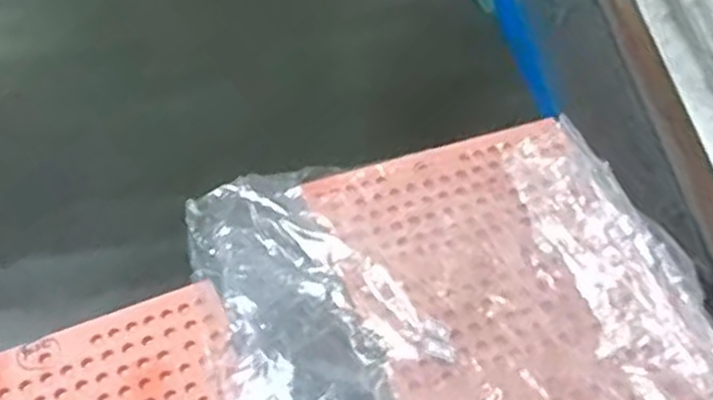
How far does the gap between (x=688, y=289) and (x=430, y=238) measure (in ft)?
0.730

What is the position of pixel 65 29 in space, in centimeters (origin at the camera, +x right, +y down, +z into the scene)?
(-34.6, -20.3, 89.7)

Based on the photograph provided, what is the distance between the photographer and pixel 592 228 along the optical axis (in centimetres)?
77.3

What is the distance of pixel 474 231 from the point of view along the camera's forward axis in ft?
2.573

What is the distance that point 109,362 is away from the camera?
2.138ft

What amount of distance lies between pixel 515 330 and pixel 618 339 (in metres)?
0.084

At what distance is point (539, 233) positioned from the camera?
0.787 meters

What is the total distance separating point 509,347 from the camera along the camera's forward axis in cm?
71.6

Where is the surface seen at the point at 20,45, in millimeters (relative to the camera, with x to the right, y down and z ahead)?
(-396, -183, 882)

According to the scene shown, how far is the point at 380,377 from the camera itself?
683mm

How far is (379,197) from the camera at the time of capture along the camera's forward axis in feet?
2.597

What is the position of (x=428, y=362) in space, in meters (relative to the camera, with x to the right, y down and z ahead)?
(0.057, 0.140, 0.698)

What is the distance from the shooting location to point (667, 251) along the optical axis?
77.3 cm

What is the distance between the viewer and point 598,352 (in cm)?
72.2
